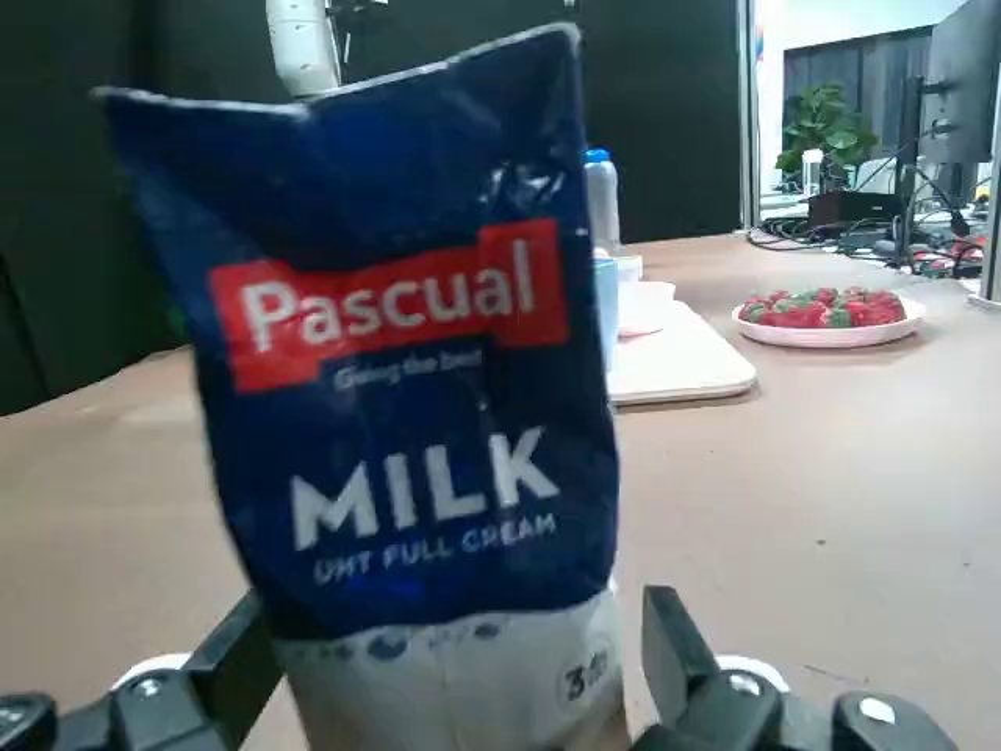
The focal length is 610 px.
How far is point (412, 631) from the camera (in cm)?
10.3
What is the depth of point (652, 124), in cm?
164.4
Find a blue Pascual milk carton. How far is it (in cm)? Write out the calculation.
Pixel: (415, 391)
Opposite edges: (208, 439), (604, 382)
Apparent size = √((604 - 208)² + (439 - 382)²) = 400 px
Real size ≈ 6.5 cm
Distance = focal length × real size / apparent size = 610 × 6.5 / 400 = 9.9 cm
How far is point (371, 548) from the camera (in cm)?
10.0
